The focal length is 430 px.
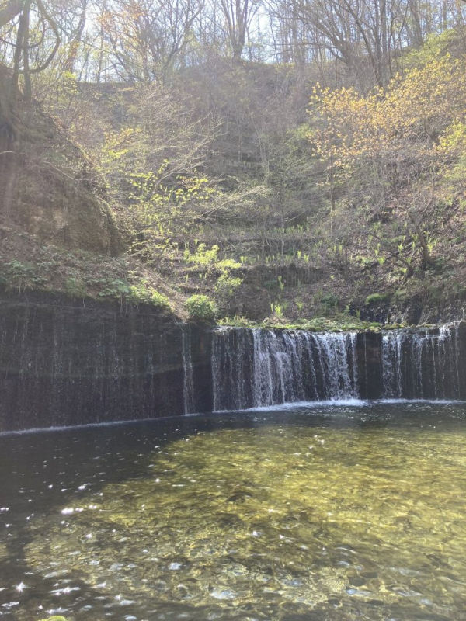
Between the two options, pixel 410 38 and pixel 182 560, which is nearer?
pixel 182 560

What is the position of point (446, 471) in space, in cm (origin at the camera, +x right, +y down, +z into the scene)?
(289, 218, 584)

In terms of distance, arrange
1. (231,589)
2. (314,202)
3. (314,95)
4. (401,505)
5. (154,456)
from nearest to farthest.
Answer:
(231,589) → (401,505) → (154,456) → (314,202) → (314,95)

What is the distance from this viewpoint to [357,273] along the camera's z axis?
1886cm

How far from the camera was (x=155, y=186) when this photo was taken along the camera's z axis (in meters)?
13.9

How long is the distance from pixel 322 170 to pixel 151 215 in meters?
12.2

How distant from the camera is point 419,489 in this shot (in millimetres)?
5215

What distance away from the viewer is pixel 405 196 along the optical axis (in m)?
15.2

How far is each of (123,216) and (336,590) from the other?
42.5ft

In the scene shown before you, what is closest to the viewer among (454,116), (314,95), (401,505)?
(401,505)

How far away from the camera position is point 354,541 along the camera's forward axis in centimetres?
402

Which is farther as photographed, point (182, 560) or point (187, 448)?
point (187, 448)

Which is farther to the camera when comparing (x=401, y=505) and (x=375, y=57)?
(x=375, y=57)

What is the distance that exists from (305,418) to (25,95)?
12.0 metres

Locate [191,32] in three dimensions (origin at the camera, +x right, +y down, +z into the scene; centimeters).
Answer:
(-296, -1981, 3072)

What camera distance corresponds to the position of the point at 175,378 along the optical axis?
11281mm

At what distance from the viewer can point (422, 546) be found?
3.89m

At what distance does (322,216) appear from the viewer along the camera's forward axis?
22531 millimetres

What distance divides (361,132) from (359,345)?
26.4 ft

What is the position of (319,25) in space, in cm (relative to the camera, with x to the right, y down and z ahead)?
(462, -1524, 2305)

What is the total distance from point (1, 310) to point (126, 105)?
17.0 meters

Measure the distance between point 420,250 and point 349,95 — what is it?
6.21 meters

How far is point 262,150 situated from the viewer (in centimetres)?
2353
